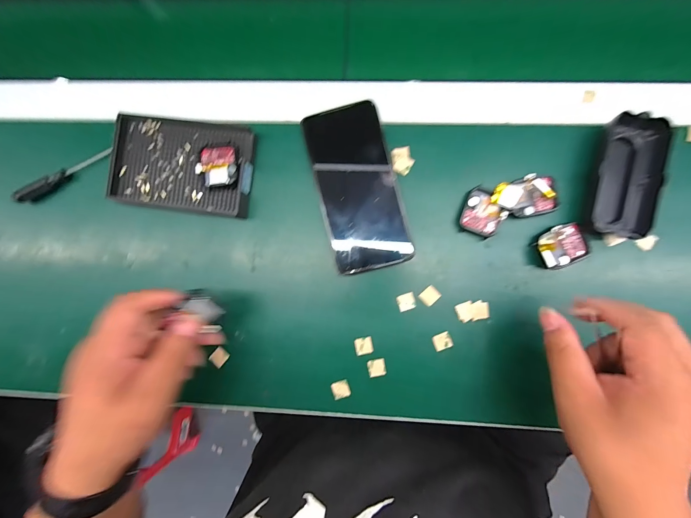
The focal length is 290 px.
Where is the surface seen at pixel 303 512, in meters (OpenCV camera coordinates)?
(-0.031, 0.188, 0.218)

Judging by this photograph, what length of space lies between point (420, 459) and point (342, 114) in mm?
331

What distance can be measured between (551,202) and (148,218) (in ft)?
1.338

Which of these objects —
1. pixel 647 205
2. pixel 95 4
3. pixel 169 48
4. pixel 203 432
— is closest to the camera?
pixel 647 205

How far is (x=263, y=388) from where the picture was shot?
0.304m

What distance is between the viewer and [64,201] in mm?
321

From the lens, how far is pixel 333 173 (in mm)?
287

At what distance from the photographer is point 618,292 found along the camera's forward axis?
0.286 meters

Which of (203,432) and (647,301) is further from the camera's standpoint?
(203,432)

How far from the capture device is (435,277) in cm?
29.5

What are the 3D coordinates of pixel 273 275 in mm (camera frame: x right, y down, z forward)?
(-75, 17, 304)

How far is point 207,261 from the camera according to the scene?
313 millimetres

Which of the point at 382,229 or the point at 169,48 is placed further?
the point at 169,48

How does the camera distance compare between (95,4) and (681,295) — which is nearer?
(681,295)

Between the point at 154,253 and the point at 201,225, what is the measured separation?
0.061 m

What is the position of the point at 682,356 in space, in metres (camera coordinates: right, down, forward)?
(0.212, 0.062, 0.185)

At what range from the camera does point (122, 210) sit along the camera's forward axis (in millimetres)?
310

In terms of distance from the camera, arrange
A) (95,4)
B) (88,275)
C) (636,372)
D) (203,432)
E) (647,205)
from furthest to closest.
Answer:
(203,432)
(95,4)
(88,275)
(647,205)
(636,372)

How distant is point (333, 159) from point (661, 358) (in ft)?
0.920

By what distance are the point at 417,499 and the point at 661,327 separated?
0.705ft

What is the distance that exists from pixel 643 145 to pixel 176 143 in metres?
0.452

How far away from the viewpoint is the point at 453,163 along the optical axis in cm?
30.3

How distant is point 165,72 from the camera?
81.4cm
